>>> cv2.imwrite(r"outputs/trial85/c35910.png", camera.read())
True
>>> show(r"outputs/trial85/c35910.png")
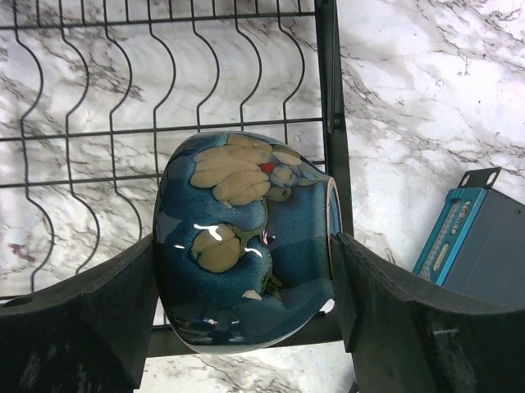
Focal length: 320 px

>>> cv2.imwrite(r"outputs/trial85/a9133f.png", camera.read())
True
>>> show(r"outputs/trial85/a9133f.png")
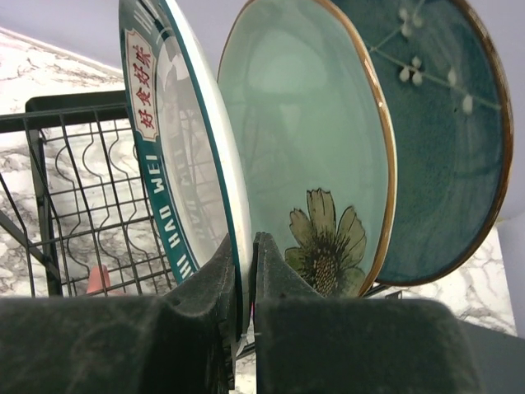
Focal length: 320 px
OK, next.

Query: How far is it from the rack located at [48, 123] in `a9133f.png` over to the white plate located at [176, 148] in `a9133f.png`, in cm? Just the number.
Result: 10.8
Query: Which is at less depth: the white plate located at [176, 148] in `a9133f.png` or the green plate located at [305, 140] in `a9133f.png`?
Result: green plate
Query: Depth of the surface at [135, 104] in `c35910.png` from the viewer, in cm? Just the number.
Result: 28.3
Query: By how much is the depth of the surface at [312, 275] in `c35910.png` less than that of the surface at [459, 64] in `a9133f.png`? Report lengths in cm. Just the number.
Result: 2.4
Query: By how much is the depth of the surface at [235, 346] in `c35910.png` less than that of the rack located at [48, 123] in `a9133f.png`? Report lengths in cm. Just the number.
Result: 12.1
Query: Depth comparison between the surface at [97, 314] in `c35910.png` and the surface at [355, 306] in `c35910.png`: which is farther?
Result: surface at [355, 306] in `c35910.png`
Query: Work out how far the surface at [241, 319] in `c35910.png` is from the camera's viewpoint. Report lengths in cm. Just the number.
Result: 11.9
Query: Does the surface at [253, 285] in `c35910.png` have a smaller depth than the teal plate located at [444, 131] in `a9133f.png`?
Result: Yep.
